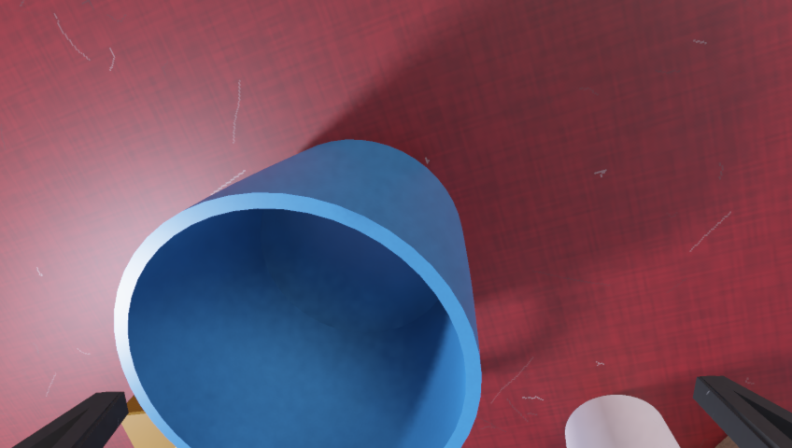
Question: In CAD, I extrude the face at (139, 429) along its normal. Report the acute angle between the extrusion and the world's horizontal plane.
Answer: Around 90°

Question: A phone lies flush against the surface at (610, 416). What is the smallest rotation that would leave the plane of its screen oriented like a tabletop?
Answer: Around 86°

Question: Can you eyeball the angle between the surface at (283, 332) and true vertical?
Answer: Around 5°

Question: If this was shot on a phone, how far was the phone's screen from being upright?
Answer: Around 67°

